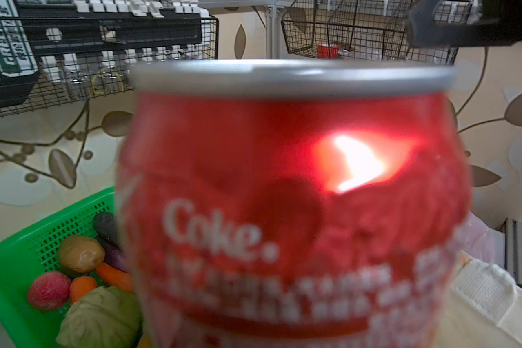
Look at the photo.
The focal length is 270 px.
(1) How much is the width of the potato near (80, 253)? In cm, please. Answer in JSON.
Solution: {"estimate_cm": 7.5}
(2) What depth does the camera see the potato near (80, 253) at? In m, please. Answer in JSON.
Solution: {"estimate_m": 0.464}
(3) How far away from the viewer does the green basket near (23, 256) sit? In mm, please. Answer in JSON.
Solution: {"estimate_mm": 452}
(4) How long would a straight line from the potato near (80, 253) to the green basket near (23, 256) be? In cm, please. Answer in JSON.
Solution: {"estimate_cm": 8.7}
